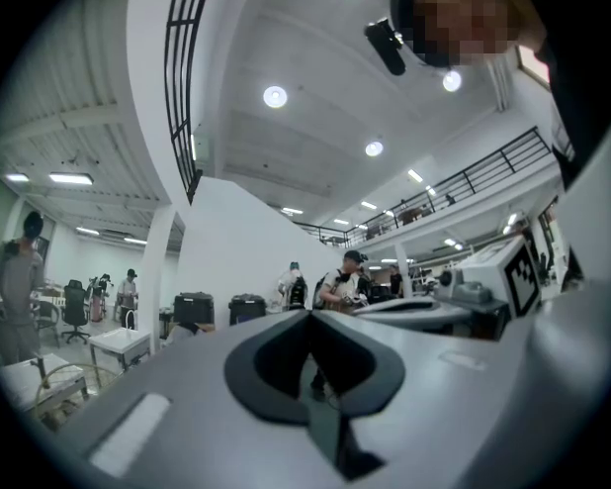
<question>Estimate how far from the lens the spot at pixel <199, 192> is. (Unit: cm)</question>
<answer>That's 292.2 cm.</answer>
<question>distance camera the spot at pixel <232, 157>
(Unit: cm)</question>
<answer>It's roughly 521.2 cm from the lens.</answer>
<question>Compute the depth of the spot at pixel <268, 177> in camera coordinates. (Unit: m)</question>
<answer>I'd say 6.321 m.</answer>
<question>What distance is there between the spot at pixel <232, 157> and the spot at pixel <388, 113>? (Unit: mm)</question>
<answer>About 5824 mm, straight-line.</answer>
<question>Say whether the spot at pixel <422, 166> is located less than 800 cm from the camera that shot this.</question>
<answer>yes</answer>
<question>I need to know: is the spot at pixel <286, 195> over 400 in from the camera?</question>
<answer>no</answer>
